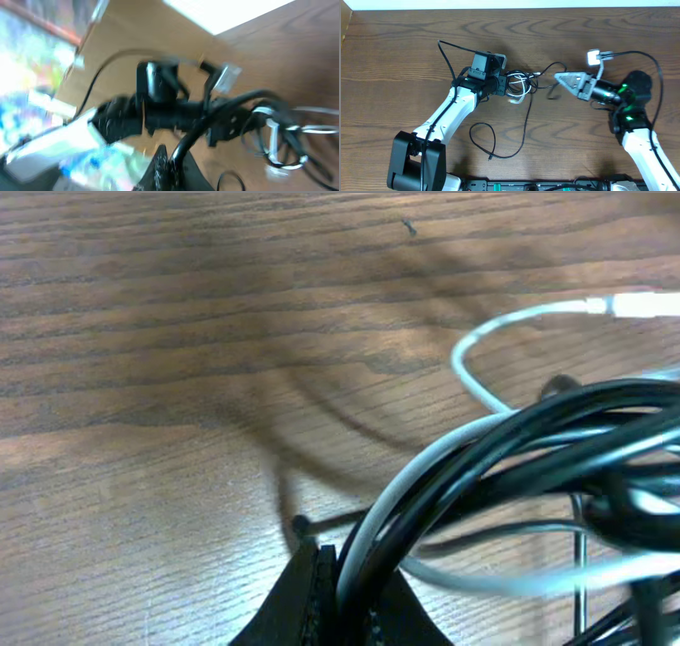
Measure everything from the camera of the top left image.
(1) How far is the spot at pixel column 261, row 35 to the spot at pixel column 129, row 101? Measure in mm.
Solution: 504 millimeters.
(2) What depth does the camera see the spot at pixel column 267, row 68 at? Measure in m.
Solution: 0.473 meters.
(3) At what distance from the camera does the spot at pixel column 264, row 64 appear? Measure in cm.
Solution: 49.0 centimeters.
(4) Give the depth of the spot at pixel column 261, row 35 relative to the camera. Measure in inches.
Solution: 22.1 inches.
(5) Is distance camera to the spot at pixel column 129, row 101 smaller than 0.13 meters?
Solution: No.
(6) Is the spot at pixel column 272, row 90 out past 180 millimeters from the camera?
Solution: Yes.
